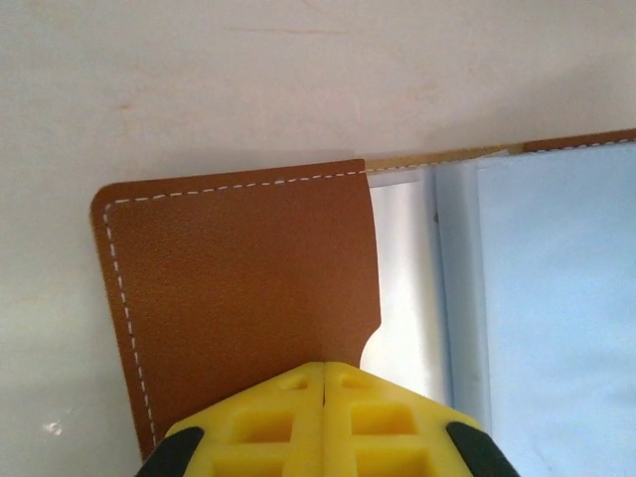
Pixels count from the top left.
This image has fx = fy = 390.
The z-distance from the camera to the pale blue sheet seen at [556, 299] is 95 millimeters.
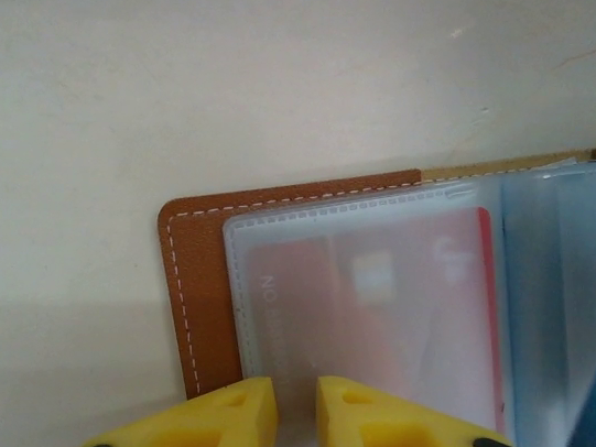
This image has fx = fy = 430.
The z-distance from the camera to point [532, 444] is 104 millimeters.
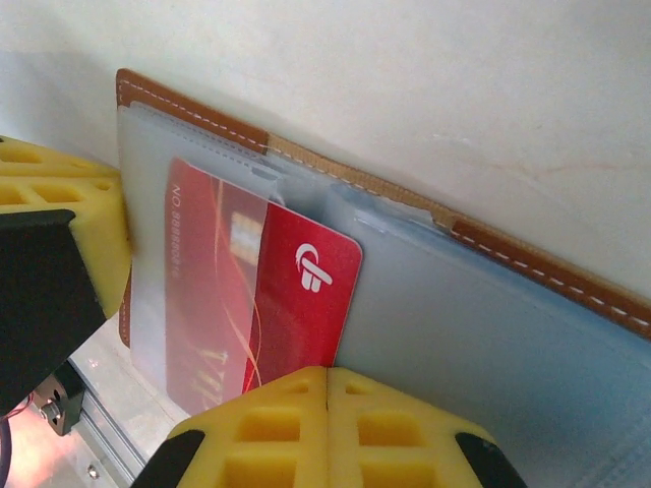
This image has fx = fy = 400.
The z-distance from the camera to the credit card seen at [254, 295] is 99 millimeters.
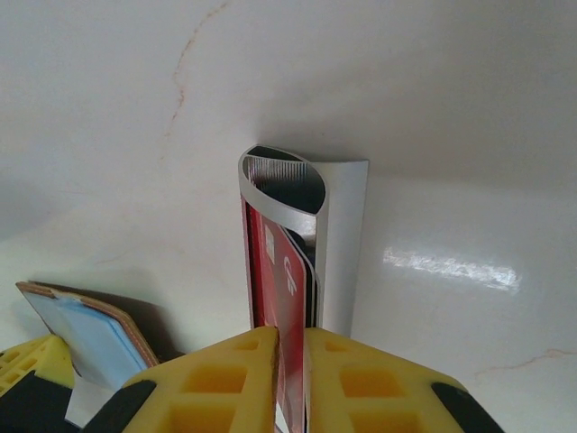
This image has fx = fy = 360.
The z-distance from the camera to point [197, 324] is 203 millimeters.
